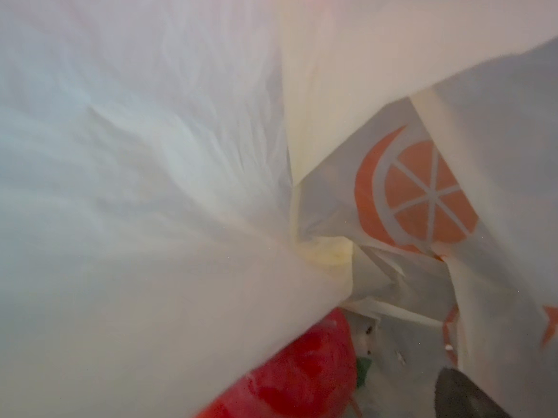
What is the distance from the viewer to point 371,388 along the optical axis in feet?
0.496

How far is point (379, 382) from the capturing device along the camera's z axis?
5.91 inches

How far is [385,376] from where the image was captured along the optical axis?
0.491ft

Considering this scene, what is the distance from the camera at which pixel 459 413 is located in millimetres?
80

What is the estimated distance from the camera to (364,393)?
0.498 feet

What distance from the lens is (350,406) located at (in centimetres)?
15.3

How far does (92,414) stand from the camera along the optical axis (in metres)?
0.158

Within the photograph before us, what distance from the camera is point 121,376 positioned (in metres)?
0.165
